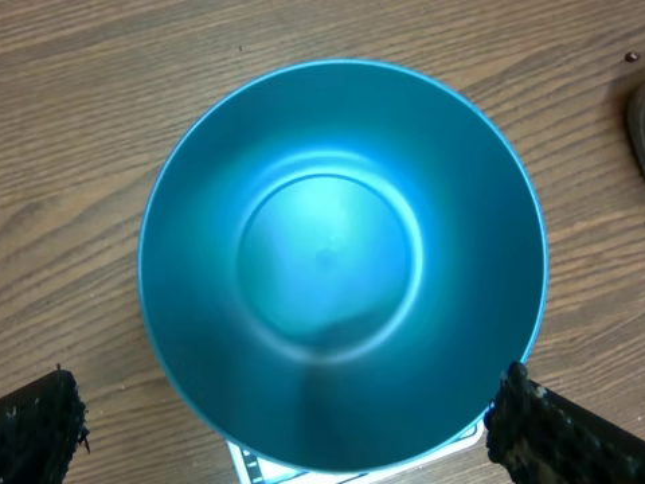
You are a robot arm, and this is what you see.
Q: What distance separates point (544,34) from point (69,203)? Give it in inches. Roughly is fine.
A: 13
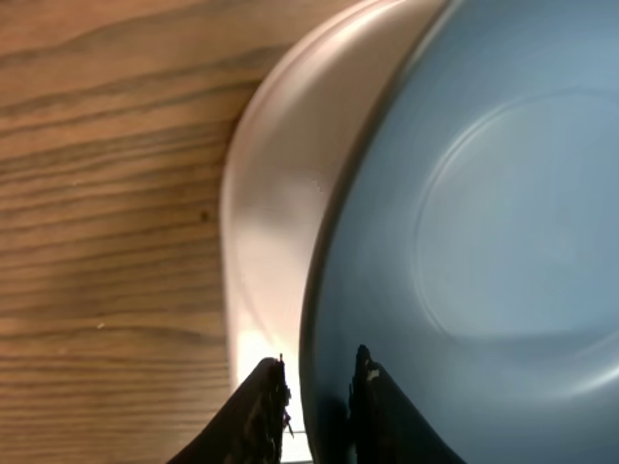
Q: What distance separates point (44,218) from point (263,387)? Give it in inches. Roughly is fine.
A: 5
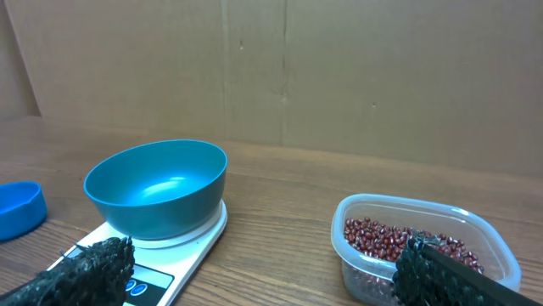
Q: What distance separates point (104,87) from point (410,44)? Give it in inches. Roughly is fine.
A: 30
